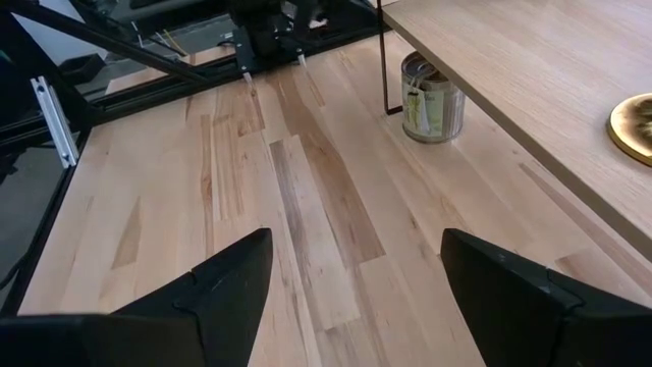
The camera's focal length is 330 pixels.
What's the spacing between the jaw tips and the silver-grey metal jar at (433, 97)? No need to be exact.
The fingertips are 12 inches from the silver-grey metal jar at (433, 97).
